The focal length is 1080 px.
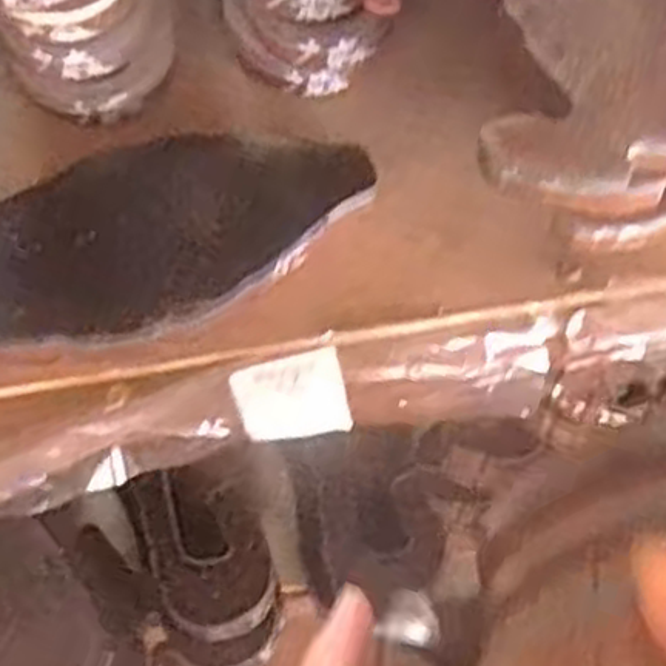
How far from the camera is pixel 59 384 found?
19.40 inches

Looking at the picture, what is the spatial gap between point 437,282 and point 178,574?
338 mm

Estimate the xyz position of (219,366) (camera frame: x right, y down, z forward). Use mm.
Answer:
(-52, 16, 507)

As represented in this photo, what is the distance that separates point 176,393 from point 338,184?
12.7 centimetres

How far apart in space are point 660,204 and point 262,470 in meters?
0.405

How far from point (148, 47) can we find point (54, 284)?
14.9 cm

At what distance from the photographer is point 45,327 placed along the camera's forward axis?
19.77 inches

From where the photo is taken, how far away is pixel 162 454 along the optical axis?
21.31 inches

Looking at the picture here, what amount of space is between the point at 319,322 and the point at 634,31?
0.641 ft

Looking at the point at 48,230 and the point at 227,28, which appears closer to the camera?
the point at 48,230

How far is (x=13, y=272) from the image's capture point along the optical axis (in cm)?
50.4

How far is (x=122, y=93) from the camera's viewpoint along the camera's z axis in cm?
56.6

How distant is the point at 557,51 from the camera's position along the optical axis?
474 mm

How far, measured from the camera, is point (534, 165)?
44.7 centimetres

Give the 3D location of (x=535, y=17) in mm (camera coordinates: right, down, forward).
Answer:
(92, -142, 487)

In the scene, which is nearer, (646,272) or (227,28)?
(646,272)

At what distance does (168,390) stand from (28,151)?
0.157 meters

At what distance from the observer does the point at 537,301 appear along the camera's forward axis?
0.514 m

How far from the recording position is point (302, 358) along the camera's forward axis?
1.652 ft

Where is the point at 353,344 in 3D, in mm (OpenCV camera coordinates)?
(10, 6, 514)
